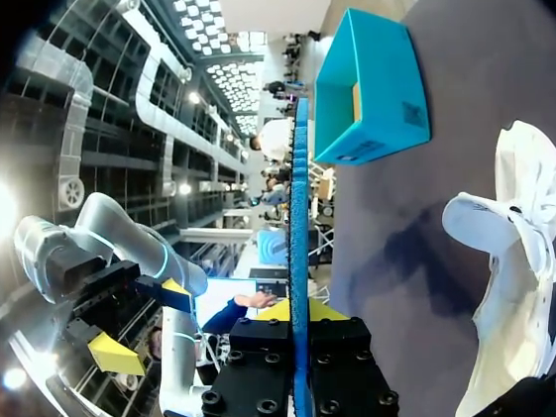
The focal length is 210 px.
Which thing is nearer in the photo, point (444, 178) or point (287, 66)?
point (444, 178)

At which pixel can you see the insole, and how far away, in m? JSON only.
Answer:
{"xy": [297, 276], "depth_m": 0.082}

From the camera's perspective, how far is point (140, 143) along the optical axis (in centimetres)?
472.4

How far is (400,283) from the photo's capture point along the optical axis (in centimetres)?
36.0

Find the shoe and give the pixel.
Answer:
(525,247)

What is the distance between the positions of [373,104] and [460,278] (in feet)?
0.968

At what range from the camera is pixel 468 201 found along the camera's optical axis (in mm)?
78

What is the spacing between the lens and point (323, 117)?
0.629 m

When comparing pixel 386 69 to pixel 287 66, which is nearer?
pixel 386 69

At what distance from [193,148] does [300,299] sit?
25.675 feet

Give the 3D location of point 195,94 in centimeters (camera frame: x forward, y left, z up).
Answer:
(648.1, 313.0, 421.2)

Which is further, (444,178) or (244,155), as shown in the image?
(244,155)

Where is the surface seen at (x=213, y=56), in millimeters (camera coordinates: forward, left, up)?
(5949, 2532, 5585)

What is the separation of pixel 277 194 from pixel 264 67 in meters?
5.370

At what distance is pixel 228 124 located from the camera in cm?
763.2

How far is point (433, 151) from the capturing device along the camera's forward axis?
27.4cm

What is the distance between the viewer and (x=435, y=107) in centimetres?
25.2

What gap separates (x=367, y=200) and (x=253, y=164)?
272.75 inches

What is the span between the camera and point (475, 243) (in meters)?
0.091
